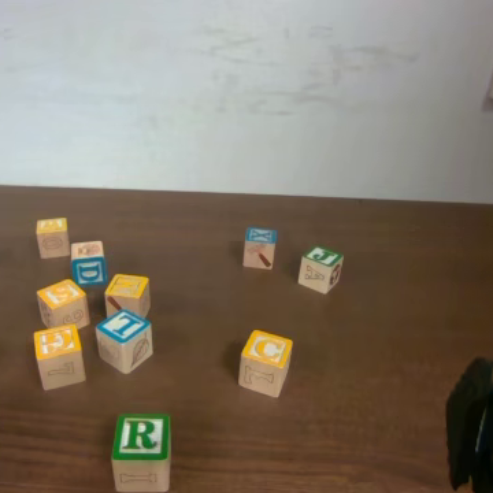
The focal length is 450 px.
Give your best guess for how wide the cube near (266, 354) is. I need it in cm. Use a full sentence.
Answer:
In reality, the cube near (266, 354) is 3.3 centimetres wide.
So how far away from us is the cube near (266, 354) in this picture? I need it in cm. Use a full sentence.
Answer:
In this image, the depth of the cube near (266, 354) is roughly 30.7 centimetres.
